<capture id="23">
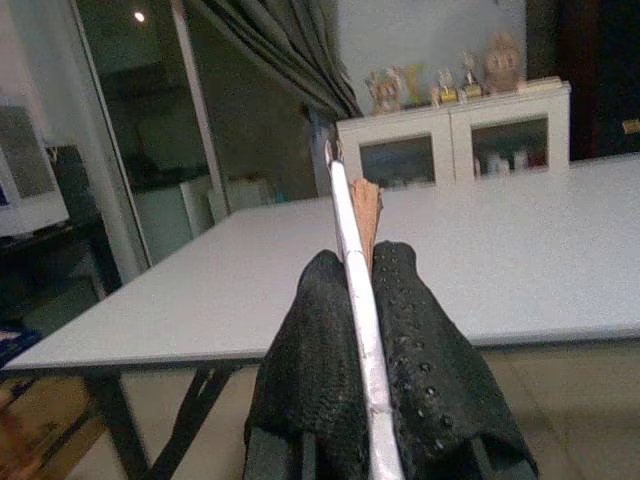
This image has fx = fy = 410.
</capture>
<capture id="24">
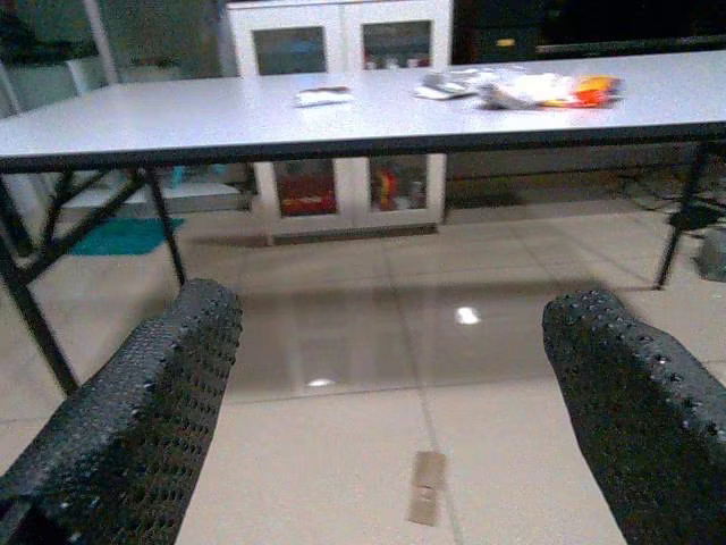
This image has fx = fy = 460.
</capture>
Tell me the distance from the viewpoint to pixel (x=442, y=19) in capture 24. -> 151.8 centimeters
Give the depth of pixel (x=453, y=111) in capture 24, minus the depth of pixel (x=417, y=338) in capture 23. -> 65.1 centimeters
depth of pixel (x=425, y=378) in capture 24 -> 121.0 centimeters
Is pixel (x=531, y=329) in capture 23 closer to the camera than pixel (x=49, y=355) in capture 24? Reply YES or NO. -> YES
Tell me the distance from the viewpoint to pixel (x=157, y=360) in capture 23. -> 40.4 centimeters
